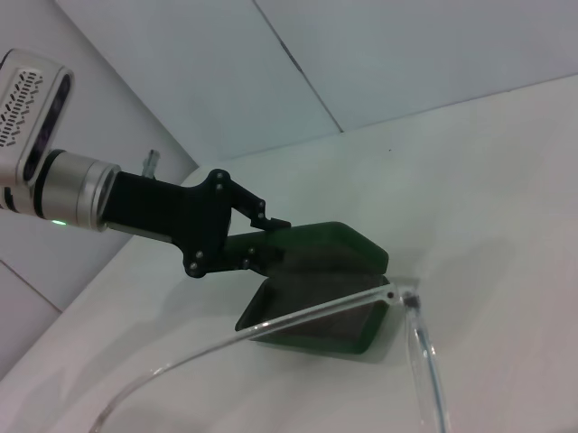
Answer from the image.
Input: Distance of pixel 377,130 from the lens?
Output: Roughly 721 millimetres
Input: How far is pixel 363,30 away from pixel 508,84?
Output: Roughly 166 millimetres
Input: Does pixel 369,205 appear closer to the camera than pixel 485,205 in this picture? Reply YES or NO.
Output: NO
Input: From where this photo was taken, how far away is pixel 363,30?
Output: Roughly 609 millimetres
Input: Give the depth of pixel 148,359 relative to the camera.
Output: Roughly 631 millimetres
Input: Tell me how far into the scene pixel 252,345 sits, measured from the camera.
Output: Roughly 537 millimetres
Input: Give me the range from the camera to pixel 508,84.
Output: Roughly 570 millimetres
